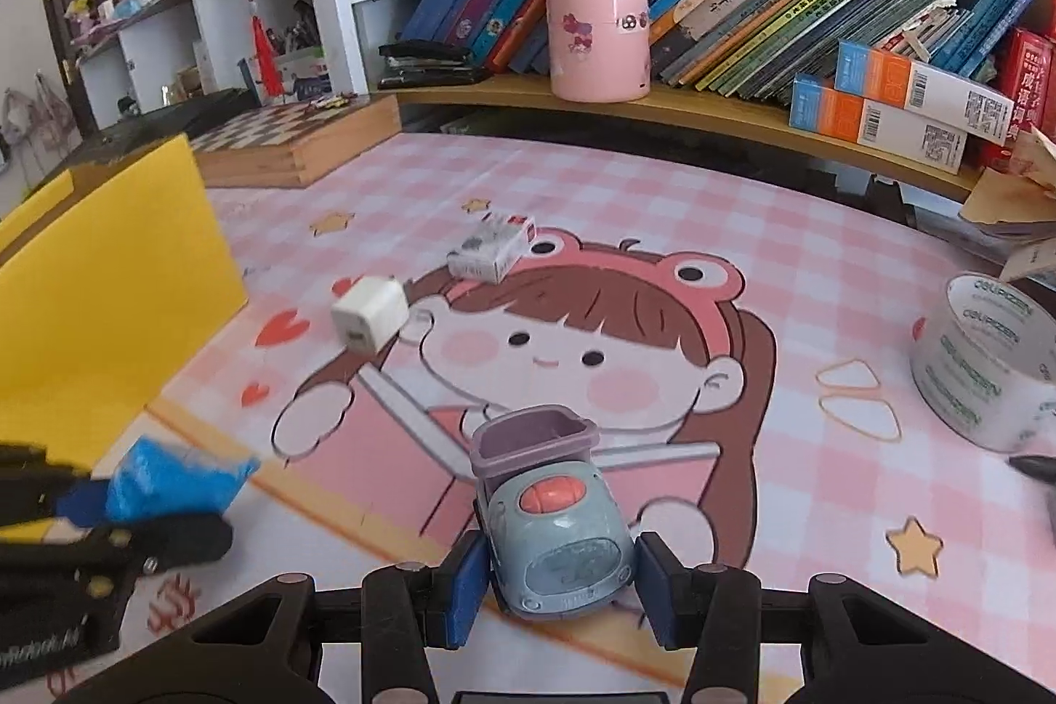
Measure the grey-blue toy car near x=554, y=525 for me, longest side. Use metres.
0.052 metres
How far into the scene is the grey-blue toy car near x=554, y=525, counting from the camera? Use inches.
4.5 inches
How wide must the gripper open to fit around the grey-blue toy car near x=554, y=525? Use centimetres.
3.2 centimetres
